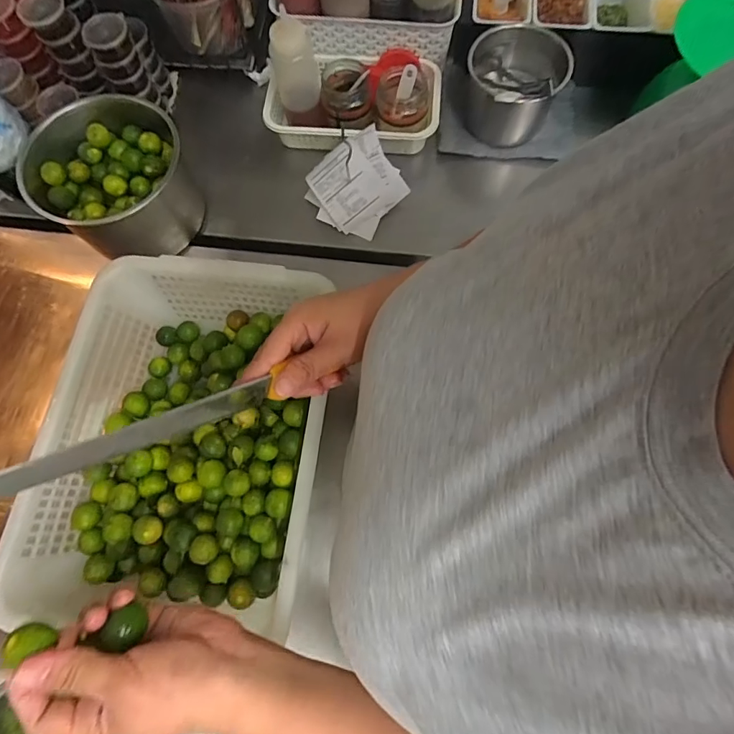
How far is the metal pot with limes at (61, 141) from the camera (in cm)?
55.7
